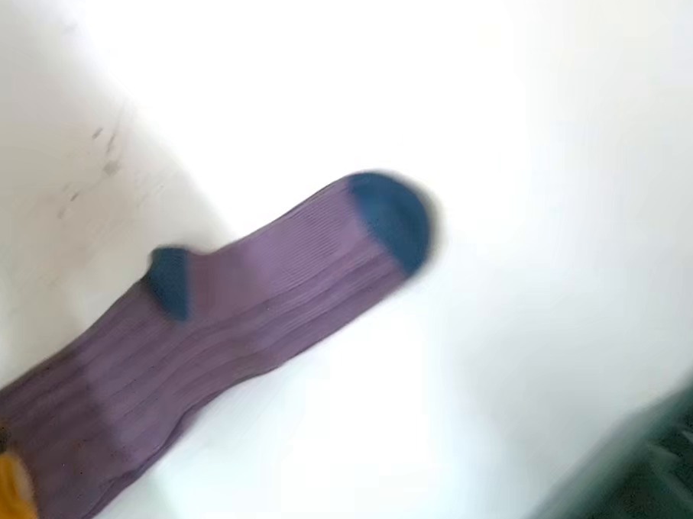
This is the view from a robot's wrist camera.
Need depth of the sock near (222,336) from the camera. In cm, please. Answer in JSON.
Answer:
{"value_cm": 30}
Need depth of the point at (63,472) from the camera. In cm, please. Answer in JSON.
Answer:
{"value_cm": 26}
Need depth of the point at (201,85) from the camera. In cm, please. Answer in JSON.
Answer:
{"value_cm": 38}
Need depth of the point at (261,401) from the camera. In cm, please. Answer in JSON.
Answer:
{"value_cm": 29}
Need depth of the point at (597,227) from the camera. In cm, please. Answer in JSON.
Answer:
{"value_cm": 33}
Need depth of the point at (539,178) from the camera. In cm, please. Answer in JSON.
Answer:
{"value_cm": 34}
